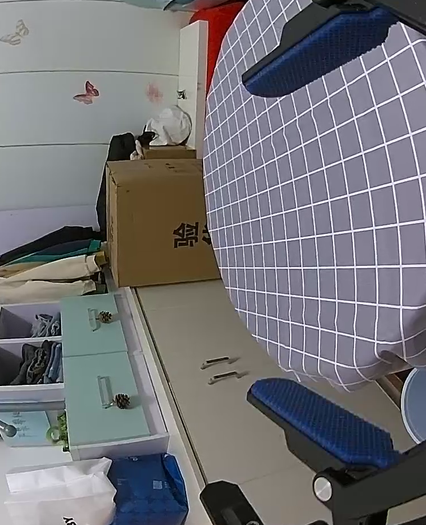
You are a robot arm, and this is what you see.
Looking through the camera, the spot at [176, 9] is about 149.7 cm away.
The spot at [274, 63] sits 8.9 cm from the camera.
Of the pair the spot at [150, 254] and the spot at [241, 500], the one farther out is the spot at [150, 254].
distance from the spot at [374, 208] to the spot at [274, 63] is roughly 28.2 cm
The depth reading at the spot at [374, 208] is 33.0 cm.
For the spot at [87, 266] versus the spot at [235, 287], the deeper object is the spot at [87, 266].
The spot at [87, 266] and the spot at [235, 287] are 100.9 cm apart.
